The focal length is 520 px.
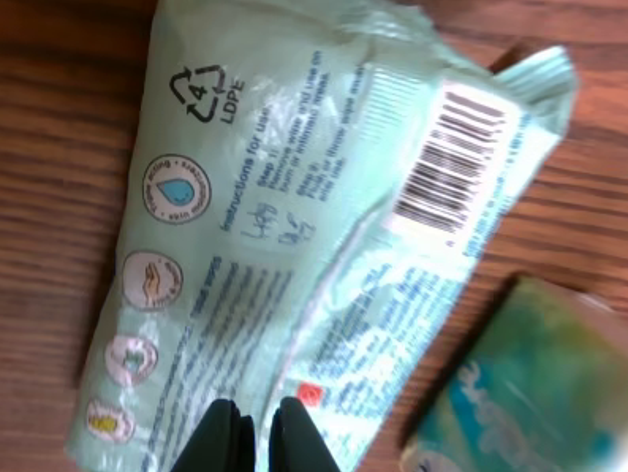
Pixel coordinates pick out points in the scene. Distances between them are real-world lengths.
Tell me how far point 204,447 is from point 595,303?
11.9 cm

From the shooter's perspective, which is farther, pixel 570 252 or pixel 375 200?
pixel 570 252

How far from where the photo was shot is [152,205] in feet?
0.29

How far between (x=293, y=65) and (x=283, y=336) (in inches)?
2.00

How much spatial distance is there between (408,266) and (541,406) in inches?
2.01

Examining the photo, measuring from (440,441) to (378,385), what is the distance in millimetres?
49

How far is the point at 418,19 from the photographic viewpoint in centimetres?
10.2

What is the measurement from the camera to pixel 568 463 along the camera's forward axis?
4.53 inches

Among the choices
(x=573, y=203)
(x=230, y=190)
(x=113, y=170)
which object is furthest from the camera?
(x=573, y=203)

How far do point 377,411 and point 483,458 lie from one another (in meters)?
0.04

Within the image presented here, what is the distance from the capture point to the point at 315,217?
93 millimetres

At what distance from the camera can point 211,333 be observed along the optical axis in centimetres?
10.0

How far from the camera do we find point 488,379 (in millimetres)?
140

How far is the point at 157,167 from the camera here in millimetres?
88

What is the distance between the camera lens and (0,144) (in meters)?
0.10

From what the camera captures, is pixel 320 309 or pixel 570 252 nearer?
pixel 320 309

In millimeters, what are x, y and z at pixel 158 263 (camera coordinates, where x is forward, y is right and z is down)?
(94, -29, 5)

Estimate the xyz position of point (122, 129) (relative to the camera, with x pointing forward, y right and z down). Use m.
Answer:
(0.106, -0.041, -0.023)

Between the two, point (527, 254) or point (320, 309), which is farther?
point (527, 254)

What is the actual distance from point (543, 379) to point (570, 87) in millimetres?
65

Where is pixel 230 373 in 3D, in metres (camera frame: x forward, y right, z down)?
(0.103, -0.017, 0.028)

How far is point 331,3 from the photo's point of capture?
0.09 m

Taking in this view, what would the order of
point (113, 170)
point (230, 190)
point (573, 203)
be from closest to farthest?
point (230, 190)
point (113, 170)
point (573, 203)
